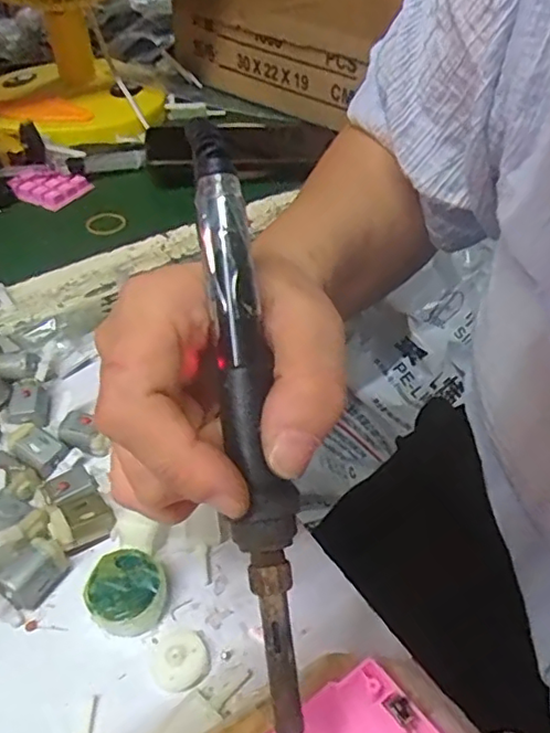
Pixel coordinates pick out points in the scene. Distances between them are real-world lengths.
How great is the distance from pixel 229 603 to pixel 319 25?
517 millimetres

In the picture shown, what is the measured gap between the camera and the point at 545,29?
0.210 m

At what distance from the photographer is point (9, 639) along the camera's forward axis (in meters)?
0.262

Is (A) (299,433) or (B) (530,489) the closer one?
(A) (299,433)

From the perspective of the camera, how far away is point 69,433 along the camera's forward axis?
32.8 centimetres

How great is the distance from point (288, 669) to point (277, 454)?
63 mm

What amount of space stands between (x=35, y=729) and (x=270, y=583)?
130mm

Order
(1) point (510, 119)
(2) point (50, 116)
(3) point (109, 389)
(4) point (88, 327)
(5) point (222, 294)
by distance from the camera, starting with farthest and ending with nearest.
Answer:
(2) point (50, 116)
(4) point (88, 327)
(1) point (510, 119)
(5) point (222, 294)
(3) point (109, 389)

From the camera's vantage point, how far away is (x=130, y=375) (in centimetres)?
16.9

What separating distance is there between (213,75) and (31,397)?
0.469m

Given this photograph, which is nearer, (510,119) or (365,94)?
(510,119)

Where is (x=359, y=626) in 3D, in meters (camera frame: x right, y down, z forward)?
(0.036, 0.111, 0.267)

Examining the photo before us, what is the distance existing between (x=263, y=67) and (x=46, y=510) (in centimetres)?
50.8

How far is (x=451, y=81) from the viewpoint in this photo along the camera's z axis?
29.0cm

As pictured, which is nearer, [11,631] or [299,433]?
[299,433]

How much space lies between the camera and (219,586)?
27.8cm

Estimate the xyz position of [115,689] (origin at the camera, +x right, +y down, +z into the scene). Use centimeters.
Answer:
(-6.4, 12.9, 24.7)

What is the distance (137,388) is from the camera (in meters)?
0.168

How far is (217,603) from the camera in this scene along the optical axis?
274 mm

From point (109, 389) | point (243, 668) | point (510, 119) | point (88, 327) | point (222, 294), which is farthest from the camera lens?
point (88, 327)

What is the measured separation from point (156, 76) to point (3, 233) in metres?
0.305

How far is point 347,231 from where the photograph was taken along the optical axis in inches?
11.81

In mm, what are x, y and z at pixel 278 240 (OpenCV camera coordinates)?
(2, -52, 259)
